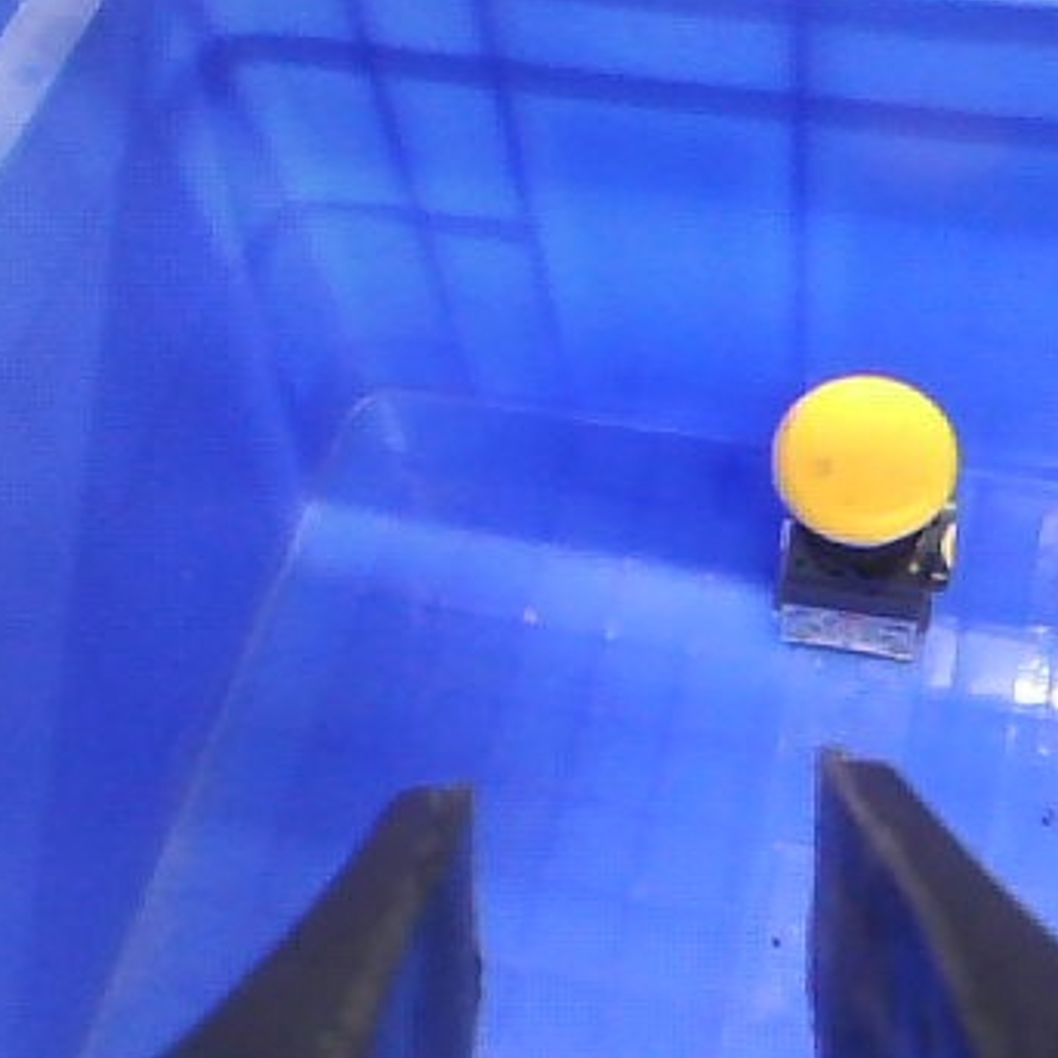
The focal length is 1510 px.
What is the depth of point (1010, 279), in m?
0.321
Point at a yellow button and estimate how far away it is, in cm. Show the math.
Location: (865, 451)
Edge pixels: (775, 459), (957, 459)
Apparent size = 957 - 775 = 182 px
True size: about 3.7 cm
Depth = focal length * true size / apparent size = 1510 * 3.7 / 182 = 30.7 cm
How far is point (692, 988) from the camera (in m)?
0.329
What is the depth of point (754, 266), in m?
0.339
